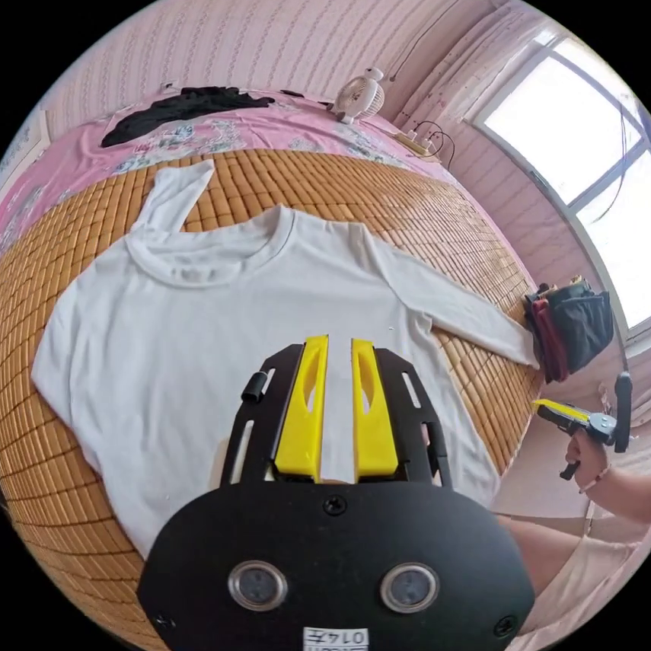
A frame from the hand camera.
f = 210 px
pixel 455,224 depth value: 673 mm
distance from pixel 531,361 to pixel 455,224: 564 mm
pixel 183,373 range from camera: 222 mm
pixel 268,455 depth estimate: 61 mm
